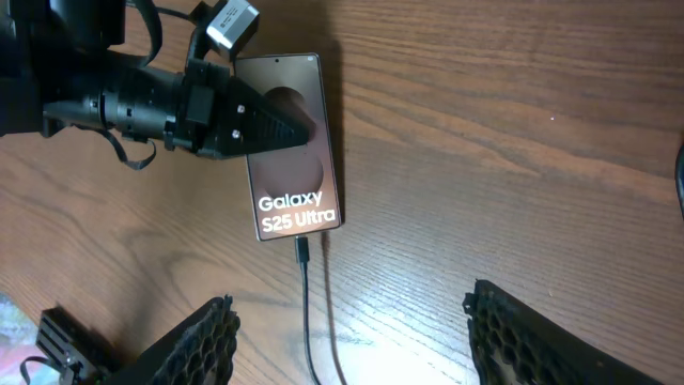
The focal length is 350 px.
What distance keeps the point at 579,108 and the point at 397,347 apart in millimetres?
236

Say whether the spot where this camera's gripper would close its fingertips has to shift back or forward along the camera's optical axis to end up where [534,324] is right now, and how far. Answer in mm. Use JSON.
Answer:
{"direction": "back", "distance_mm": 25}

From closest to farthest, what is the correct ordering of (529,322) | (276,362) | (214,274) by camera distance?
(529,322)
(276,362)
(214,274)

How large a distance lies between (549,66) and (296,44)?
0.773 feet

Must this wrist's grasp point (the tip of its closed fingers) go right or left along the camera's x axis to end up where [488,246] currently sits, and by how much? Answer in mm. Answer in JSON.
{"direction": "right", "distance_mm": 117}

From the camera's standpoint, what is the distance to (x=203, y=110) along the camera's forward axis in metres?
0.25

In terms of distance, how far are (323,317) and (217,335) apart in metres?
0.26

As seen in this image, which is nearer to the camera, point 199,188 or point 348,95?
point 348,95

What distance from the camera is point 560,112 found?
0.25 m

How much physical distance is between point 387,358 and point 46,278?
1.993 ft

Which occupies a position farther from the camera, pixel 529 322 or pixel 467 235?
pixel 467 235

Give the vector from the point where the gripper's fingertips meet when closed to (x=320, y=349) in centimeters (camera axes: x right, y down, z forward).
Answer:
(-1.8, 11.9, 24.1)

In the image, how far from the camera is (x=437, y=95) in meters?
0.29

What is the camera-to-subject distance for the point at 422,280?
29.2 centimetres

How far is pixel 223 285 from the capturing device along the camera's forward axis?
39.6 centimetres

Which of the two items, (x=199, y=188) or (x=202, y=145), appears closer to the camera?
(x=202, y=145)

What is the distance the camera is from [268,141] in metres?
0.29

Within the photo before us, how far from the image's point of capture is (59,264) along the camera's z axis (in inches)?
22.31

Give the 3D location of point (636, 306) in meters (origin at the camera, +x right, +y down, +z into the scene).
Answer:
(0.197, 0.076, 0.227)

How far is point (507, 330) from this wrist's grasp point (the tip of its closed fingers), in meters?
0.04

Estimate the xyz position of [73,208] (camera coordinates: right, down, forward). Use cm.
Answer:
(-42.6, 2.8, 55.1)

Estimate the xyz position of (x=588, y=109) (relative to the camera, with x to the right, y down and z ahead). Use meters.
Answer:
(0.177, -0.058, 0.244)

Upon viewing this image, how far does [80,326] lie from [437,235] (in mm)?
565

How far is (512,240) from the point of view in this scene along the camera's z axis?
0.861 ft

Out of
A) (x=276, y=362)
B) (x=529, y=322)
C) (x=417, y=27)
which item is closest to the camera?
(x=529, y=322)

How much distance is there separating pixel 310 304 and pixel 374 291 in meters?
0.07

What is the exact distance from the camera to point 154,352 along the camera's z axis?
0.218ft
